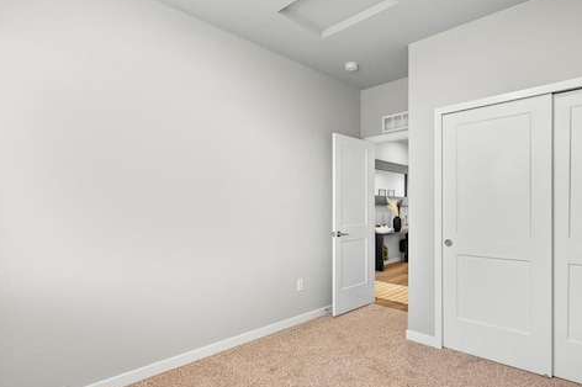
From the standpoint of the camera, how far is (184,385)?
2.28m

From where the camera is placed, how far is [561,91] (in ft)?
8.00

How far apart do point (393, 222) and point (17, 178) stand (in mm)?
6374

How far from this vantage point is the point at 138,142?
7.95 feet

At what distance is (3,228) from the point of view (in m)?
1.87

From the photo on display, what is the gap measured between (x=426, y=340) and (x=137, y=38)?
335 centimetres

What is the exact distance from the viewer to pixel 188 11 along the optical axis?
8.90 feet

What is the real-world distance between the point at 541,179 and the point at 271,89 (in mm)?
2371

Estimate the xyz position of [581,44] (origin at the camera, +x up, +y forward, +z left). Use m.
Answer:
(1.01, 2.38, -1.99)

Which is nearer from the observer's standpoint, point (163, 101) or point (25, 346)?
point (25, 346)

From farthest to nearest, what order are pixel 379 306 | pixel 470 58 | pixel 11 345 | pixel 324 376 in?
pixel 379 306 > pixel 470 58 > pixel 324 376 > pixel 11 345

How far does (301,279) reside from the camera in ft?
11.7

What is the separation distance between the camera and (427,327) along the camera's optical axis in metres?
3.01

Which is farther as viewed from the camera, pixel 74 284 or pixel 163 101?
pixel 163 101

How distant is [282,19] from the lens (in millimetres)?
2812

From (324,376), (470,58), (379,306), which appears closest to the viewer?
(324,376)

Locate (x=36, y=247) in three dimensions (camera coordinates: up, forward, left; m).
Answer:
(-0.31, 1.98, 1.48)

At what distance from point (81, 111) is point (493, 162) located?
2.98 m

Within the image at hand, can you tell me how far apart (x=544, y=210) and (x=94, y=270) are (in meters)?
3.13

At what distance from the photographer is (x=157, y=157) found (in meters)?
2.51

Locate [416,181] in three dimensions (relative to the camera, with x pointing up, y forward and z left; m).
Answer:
(0.10, 3.14, -1.15)

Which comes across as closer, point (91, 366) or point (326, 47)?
point (91, 366)

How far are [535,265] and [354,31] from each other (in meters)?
2.35
